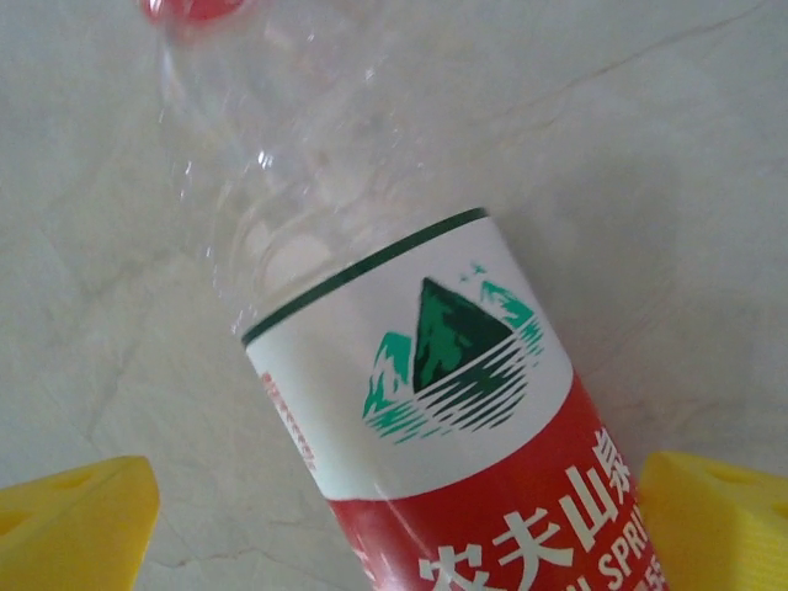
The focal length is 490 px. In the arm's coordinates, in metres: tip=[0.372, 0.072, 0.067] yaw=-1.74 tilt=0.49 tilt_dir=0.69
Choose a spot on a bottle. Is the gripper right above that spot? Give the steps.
Bottle: pixel (431, 406)
Where the gripper would land: (400, 474)
Error right in the picture ≈ 0.006 m
Error up in the picture ≈ 0.013 m
Picture right, in the arm's axes = (cos(yaw), sin(yaw)) = (cos(-1.74), sin(-1.74)) = (-0.168, -0.986)
Picture up, in the arm's axes = (-sin(yaw), cos(yaw)) = (0.986, -0.168)
Move = error right × picture right + error up × picture up = 0.006 × (-0.168, -0.986) + 0.013 × (0.986, -0.168) = (0.012, -0.008) m
New position = tip + move = (0.372, 0.072) + (0.012, -0.008) = (0.384, 0.064) m
Length of the move = √(0.012² + (-0.008)²) = 0.014 m
Lined up (within 0.02 m)? 0.014 < 0.02, so yes
